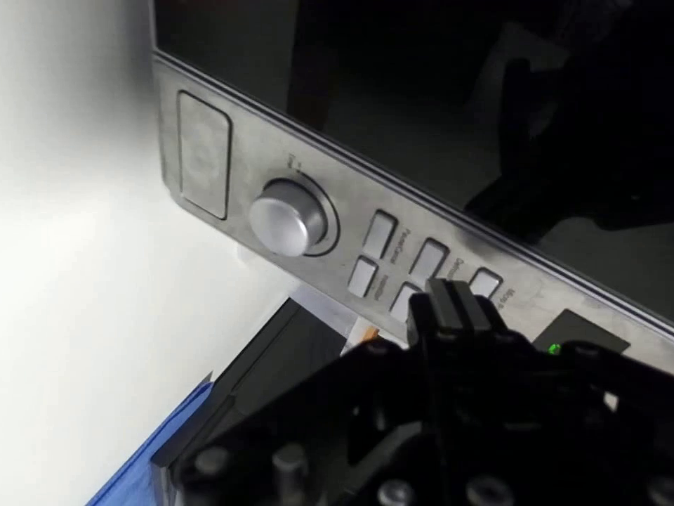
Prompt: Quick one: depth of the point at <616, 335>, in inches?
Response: Around 6.7 in

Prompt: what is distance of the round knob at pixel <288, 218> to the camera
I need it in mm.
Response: Around 204 mm

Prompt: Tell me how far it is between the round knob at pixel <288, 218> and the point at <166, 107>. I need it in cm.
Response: Around 7.0 cm

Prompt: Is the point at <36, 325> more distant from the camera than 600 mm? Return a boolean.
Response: False

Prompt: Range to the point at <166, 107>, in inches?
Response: Around 8.5 in

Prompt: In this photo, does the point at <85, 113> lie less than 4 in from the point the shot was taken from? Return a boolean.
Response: False

